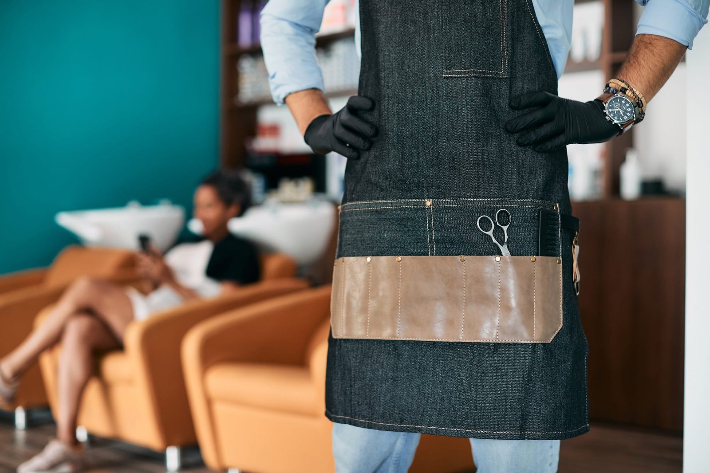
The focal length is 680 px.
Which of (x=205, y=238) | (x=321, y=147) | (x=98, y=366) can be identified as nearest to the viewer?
(x=321, y=147)

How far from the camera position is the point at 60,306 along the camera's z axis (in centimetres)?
252

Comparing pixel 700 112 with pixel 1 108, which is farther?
pixel 1 108

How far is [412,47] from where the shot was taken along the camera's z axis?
38.8 inches

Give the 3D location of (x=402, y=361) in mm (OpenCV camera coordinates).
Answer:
(68, 179, 968)

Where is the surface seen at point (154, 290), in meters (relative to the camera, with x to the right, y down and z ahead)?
(-0.88, 0.24, 2.97)

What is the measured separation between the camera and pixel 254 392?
6.75 ft

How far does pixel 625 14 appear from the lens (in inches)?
117

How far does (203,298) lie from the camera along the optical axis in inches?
102

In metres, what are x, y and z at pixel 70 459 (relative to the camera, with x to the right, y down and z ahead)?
(-0.96, 0.76, 2.29)

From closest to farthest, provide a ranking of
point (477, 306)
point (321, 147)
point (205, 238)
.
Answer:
point (477, 306)
point (321, 147)
point (205, 238)

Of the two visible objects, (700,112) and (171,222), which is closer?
(700,112)

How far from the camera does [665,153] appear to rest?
3.09 meters

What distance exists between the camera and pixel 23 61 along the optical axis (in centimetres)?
347

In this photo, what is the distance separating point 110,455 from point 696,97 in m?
2.29

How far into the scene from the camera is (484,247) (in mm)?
931

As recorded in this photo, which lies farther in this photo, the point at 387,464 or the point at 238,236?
the point at 238,236

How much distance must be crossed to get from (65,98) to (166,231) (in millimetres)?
911

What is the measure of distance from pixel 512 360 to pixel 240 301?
5.69 feet

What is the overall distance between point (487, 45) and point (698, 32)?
0.35 m

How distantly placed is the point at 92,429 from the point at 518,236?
2.17m

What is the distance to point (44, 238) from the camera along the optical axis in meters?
3.58

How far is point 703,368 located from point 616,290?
1836 millimetres
